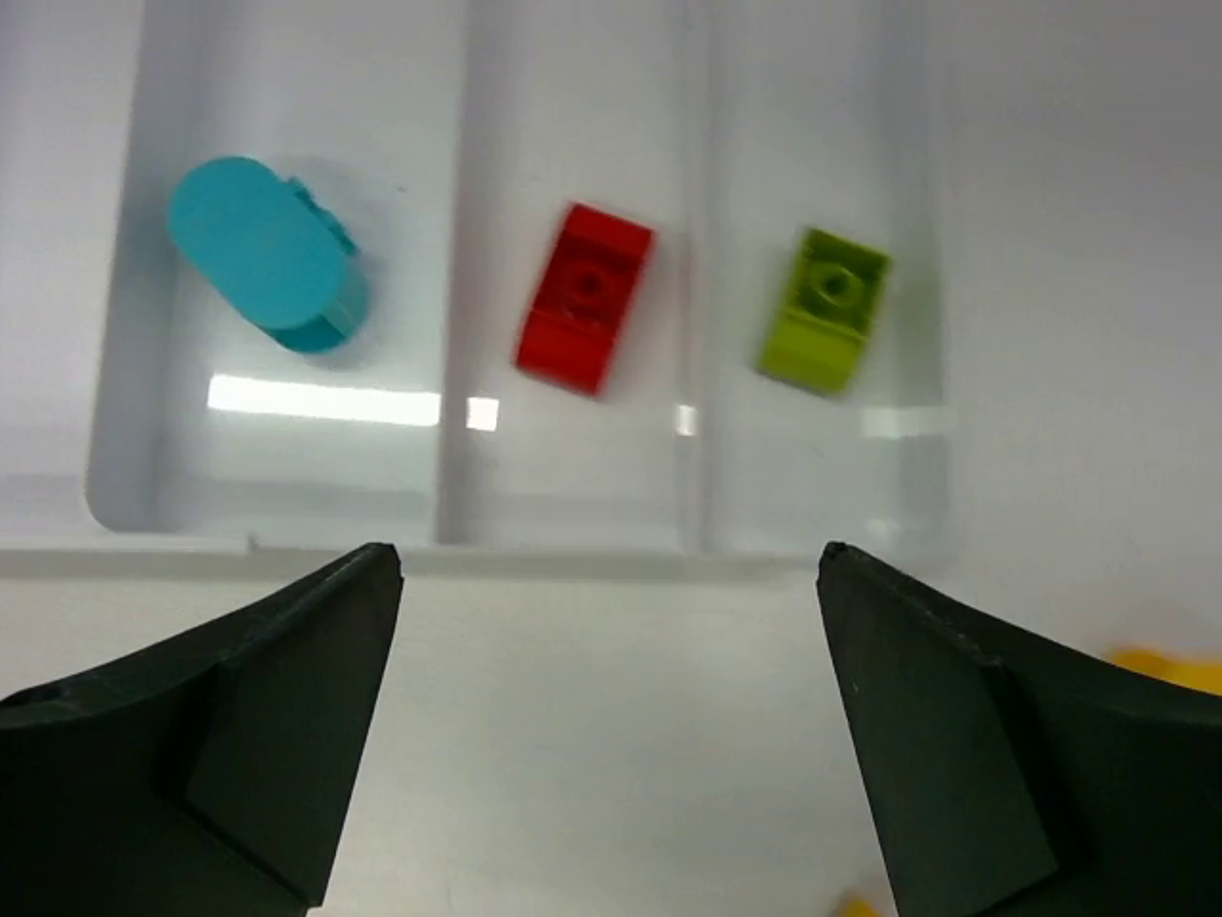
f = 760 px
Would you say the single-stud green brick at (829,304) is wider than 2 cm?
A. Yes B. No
A

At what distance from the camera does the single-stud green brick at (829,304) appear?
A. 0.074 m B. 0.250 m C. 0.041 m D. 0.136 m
B

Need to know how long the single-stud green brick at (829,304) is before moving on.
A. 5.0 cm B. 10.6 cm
A

